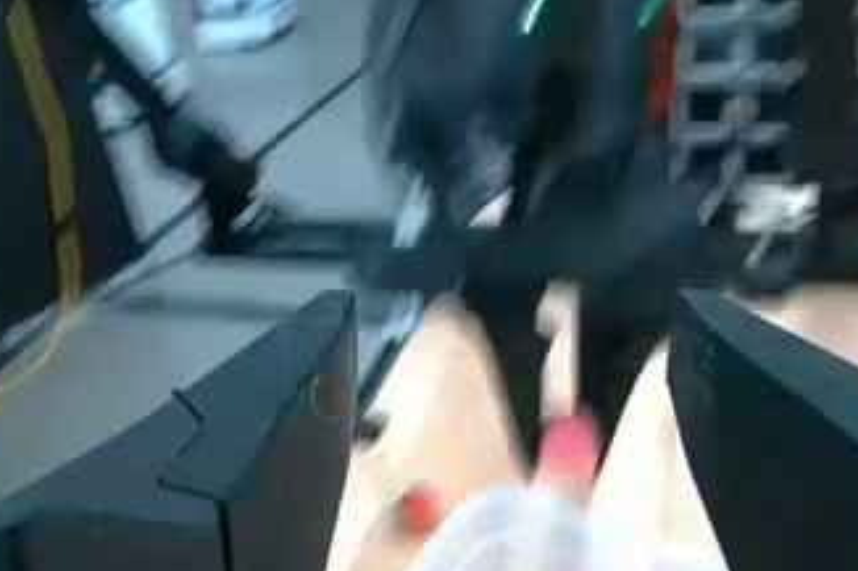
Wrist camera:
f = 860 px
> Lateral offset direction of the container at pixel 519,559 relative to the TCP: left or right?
Right
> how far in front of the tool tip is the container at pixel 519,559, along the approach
25.2 cm
